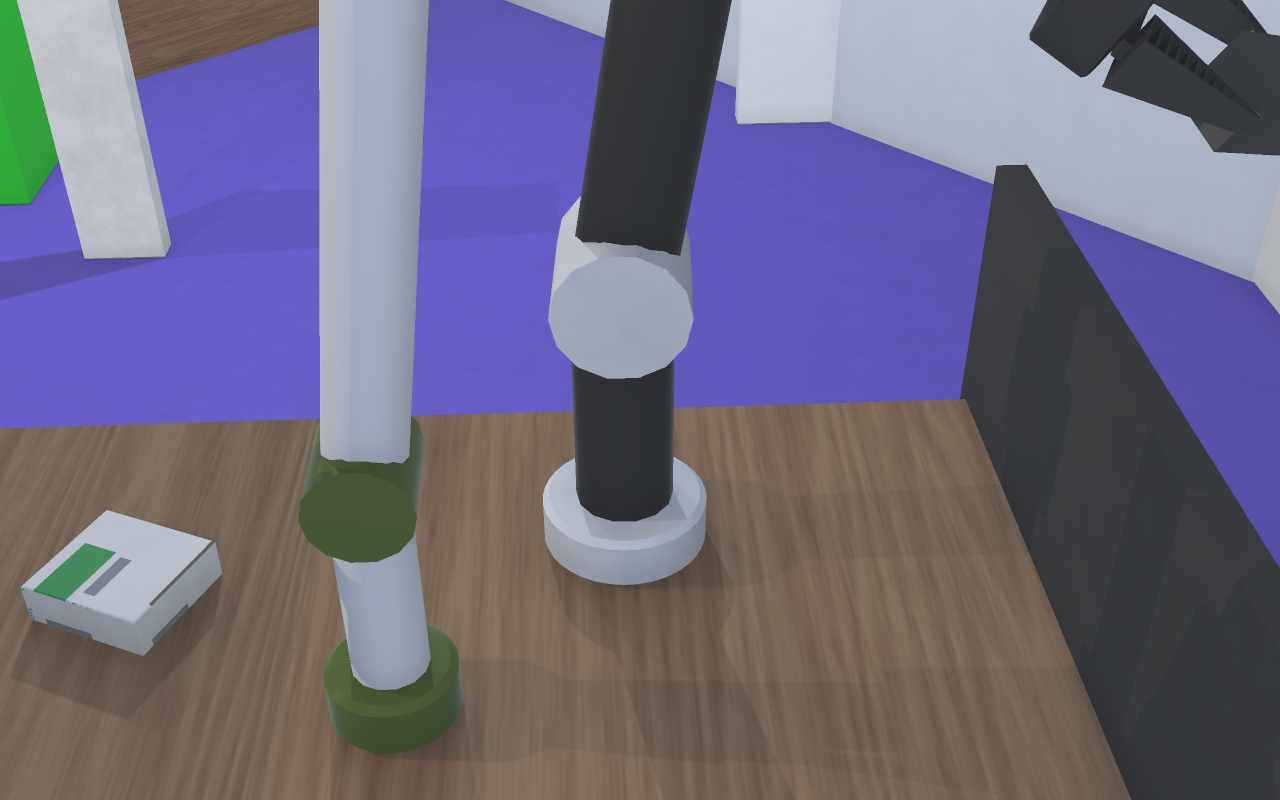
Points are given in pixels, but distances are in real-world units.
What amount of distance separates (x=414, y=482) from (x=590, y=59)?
2.91 meters

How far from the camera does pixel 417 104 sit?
0.56m

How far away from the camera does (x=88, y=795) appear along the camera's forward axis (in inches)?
28.12

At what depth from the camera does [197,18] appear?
133.23 inches

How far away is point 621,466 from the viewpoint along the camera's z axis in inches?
31.95

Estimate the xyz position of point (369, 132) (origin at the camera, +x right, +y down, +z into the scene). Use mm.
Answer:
(-106, -104, 549)

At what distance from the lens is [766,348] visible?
2.37m

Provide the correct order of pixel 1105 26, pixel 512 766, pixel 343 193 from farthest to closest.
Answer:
pixel 512 766 > pixel 1105 26 > pixel 343 193

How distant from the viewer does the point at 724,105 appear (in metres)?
3.21

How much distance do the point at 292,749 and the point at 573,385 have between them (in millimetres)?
250

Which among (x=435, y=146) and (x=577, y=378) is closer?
(x=577, y=378)

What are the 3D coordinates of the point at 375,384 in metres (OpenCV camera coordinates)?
(-0.116, -0.007, 0.618)

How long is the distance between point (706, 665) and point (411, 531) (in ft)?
0.70

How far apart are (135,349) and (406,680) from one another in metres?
1.82

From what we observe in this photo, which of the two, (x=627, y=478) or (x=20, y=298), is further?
(x=20, y=298)

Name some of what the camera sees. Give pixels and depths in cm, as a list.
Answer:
- box (122, 582): 80.5 cm

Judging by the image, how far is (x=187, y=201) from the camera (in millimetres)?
2823

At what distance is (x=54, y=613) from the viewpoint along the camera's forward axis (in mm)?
805
